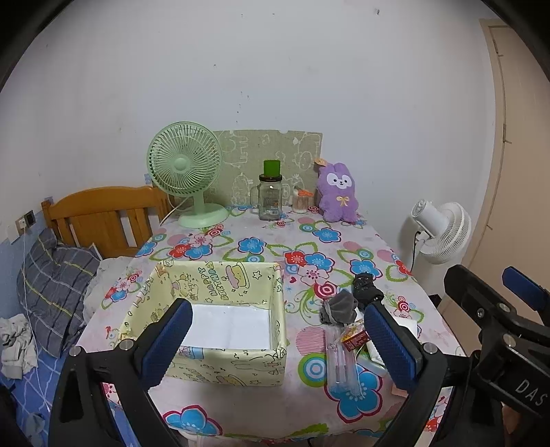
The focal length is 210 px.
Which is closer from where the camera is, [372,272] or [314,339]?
[314,339]

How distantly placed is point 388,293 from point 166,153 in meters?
0.620

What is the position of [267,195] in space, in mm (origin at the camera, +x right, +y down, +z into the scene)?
(-28, -137, 638)

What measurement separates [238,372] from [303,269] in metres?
0.287

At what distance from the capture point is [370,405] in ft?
0.643

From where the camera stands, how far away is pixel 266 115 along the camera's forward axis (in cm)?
63.3

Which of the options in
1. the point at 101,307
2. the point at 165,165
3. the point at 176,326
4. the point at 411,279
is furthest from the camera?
the point at 165,165

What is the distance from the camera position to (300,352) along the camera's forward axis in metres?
0.283

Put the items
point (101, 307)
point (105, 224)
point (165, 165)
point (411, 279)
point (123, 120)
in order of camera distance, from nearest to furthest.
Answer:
point (101, 307) < point (411, 279) < point (165, 165) < point (123, 120) < point (105, 224)

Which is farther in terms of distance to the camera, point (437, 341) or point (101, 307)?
point (101, 307)

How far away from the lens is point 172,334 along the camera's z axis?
0.278 feet

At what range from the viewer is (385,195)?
0.800 meters

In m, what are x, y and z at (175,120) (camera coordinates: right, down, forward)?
(-0.367, -0.432, 0.609)

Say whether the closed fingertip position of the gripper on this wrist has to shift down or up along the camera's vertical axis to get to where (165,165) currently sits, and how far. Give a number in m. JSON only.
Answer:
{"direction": "up", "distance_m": 0.234}

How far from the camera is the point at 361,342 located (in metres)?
0.247

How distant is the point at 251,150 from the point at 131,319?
648 millimetres

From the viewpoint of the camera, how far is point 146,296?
249 mm

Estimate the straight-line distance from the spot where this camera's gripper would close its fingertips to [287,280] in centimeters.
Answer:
30.1

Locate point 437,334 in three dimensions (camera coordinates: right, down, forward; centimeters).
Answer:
(29.7, 17.4, 27.9)

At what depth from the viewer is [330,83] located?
57.7 centimetres

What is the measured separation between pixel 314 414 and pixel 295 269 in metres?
0.306

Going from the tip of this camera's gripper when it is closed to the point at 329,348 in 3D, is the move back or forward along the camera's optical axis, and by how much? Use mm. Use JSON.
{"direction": "forward", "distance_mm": 127}

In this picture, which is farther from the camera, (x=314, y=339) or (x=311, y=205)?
(x=311, y=205)

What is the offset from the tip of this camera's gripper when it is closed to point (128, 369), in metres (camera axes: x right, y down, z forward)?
(-0.053, 0.011, -0.080)

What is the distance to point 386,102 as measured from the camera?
603 millimetres

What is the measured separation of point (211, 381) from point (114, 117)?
94.2 centimetres
